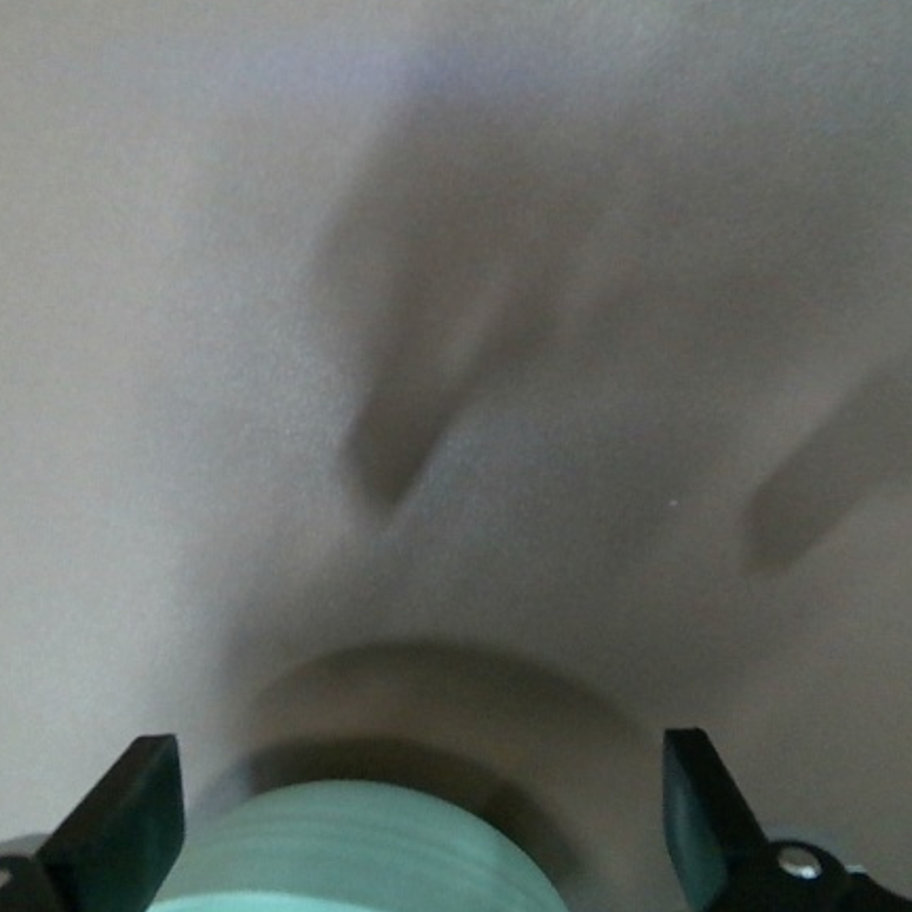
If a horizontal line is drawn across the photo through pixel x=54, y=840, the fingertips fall above it.
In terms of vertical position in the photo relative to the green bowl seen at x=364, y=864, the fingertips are further up.
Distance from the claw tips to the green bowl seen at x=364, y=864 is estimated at 4.0 centimeters.
